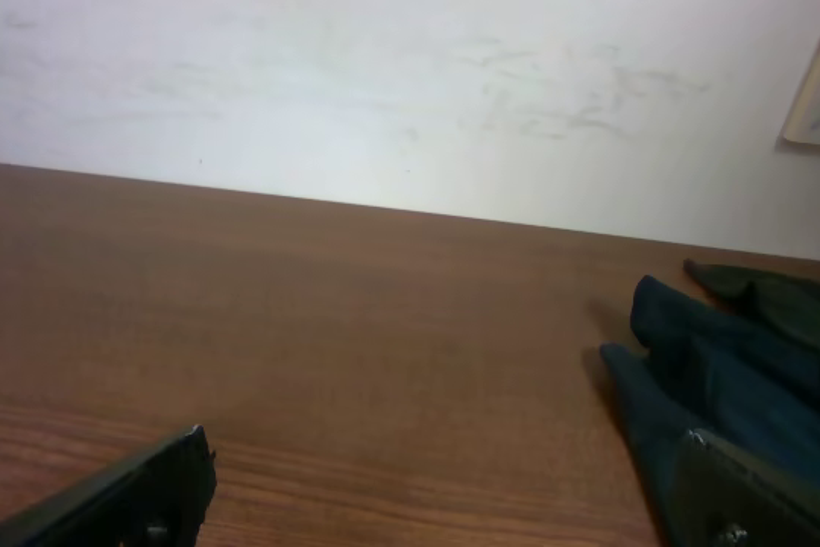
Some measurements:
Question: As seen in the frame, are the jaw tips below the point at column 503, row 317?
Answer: Yes.

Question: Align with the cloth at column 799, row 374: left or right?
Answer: Easy: right.

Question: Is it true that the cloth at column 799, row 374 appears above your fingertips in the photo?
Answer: Yes.

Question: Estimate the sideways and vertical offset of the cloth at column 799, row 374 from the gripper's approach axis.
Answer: Move 23.4 cm to the right and 12.4 cm down.

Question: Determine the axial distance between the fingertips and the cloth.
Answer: 19.5 cm or so.

